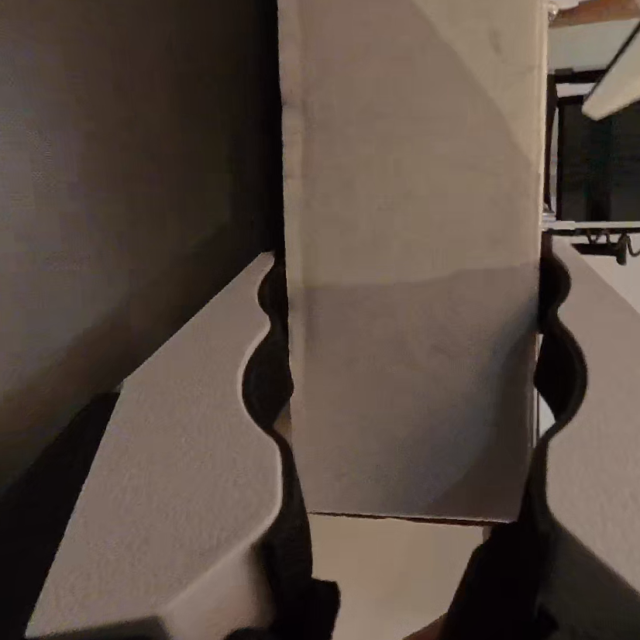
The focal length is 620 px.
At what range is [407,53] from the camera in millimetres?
118

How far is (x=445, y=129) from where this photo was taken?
0.12 m

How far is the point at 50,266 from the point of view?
0.374ft

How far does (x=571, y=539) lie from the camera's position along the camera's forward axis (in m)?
0.07

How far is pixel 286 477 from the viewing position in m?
0.08

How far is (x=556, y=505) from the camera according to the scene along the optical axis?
0.07 meters

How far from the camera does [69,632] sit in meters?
0.07

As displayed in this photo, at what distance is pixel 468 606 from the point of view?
118 millimetres

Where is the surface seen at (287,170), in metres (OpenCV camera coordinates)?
(-0.005, -0.030, 0.128)

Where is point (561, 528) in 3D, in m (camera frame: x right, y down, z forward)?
(0.028, 0.024, 0.067)

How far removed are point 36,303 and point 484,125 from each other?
8.5cm

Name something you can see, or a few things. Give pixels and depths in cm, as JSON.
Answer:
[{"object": "box", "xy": [410, 82], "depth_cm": 11.8}]
